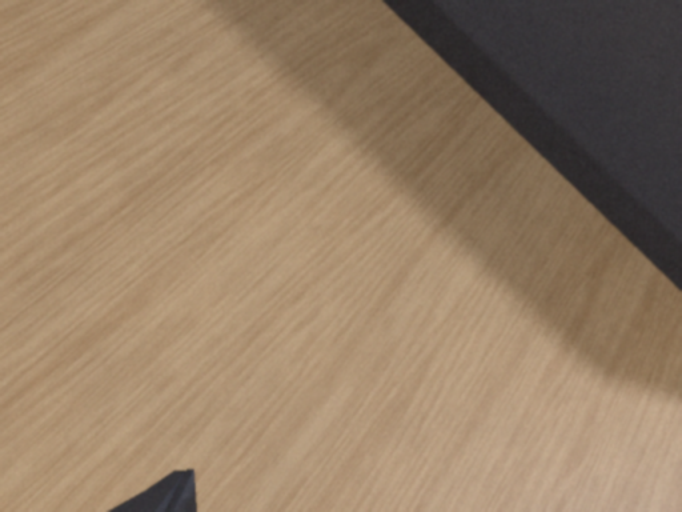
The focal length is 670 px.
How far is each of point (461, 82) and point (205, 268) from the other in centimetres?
25.0

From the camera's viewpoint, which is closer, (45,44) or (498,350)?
(45,44)

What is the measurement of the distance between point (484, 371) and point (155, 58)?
0.266 metres

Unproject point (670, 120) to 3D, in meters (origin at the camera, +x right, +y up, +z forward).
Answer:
(0.256, 0.105, 0.522)

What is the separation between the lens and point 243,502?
31.3 cm

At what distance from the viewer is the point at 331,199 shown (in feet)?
1.317

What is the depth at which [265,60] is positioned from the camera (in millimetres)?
423

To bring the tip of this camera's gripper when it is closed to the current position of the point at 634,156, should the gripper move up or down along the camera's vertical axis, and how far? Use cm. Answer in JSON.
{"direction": "up", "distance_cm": 12.9}

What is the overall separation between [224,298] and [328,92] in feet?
0.531

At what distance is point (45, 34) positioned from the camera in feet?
1.204

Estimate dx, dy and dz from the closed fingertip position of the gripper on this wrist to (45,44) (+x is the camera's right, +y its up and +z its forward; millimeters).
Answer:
(-185, 162, 233)

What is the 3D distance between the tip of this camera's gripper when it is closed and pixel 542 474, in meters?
0.281

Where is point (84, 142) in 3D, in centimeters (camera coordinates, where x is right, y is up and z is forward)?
(-13.4, 6.0, 35.1)

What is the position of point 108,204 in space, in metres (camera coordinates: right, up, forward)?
(-0.119, 0.026, 0.343)

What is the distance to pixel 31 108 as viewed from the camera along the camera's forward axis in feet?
1.137

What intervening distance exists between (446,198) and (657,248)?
271 millimetres

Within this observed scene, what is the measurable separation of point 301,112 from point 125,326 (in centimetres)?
17.5

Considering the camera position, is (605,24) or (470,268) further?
(605,24)

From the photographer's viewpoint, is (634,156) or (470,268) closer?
(470,268)

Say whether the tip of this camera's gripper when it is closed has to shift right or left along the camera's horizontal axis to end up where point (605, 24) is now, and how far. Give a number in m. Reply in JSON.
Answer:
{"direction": "right", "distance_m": 0.174}

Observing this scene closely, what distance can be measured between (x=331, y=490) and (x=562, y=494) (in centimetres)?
14.5

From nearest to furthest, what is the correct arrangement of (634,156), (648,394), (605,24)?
(648,394) → (605,24) → (634,156)

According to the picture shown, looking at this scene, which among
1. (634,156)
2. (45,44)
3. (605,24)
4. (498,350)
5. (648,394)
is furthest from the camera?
(634,156)

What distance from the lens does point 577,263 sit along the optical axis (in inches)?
18.33

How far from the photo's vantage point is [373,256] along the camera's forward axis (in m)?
0.398

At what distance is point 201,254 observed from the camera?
35.3cm

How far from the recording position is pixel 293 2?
1.487 ft
